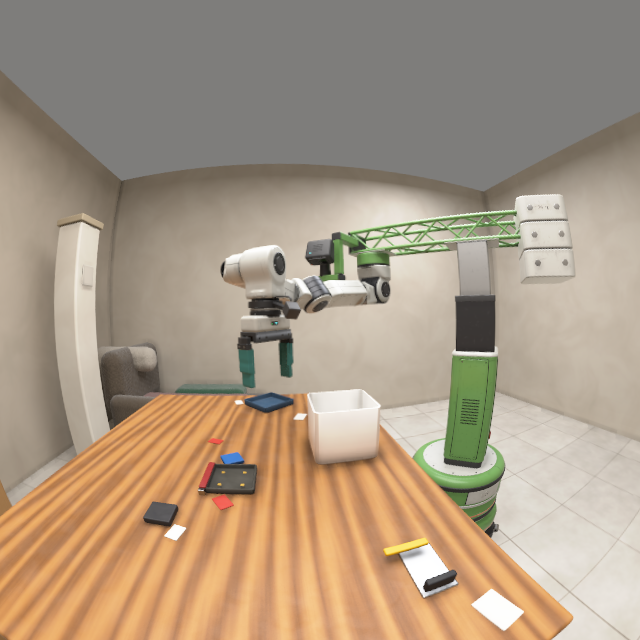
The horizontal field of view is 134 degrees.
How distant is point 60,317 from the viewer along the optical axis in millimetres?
1197

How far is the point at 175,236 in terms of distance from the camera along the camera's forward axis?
97.04 inches

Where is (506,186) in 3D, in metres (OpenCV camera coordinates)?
(2.307, -1.652, 2.546)

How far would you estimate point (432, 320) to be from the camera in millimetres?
2895

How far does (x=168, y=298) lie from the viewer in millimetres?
2476

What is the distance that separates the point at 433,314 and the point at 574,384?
1.775 m

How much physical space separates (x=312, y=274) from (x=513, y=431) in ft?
8.015

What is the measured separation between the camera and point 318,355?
2.716 metres

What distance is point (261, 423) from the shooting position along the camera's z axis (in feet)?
2.775

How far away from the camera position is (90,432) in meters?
1.243

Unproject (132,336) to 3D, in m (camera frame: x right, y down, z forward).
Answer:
(-1.986, 0.175, 2.420)

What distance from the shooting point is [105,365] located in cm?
165.3

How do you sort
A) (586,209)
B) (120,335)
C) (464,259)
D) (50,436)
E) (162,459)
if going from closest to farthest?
(162,459), (464,259), (50,436), (586,209), (120,335)

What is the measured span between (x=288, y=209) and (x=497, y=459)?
2673 mm

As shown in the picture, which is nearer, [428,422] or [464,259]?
[464,259]

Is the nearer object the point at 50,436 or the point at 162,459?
the point at 162,459

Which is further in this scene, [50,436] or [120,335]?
[120,335]

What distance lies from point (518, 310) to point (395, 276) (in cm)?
158.3

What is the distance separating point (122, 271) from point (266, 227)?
5.440 ft

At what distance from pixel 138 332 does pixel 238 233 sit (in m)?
1.483

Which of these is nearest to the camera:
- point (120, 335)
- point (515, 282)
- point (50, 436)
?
point (50, 436)

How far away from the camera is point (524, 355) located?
8.293 ft

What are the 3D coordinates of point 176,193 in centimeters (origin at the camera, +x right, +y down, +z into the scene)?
(-154.5, -136.2, 244.4)
